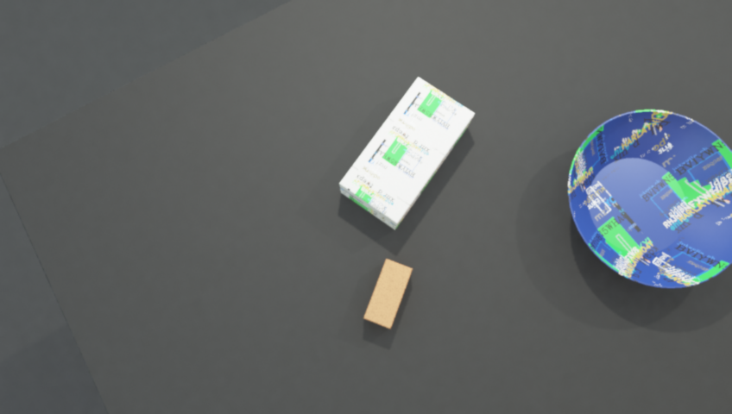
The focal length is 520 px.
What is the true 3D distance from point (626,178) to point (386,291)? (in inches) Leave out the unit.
11
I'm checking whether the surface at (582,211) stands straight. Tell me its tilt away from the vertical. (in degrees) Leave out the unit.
43
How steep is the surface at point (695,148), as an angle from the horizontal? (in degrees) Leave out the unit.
50
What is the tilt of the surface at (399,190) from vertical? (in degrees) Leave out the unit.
90
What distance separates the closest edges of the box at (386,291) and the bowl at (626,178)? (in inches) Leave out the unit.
6
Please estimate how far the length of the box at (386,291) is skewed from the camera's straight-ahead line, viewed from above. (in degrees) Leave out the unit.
21
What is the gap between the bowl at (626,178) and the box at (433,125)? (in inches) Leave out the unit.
4
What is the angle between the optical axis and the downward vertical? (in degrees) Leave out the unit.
12
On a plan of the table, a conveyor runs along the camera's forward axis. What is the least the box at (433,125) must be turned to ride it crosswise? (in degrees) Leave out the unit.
55
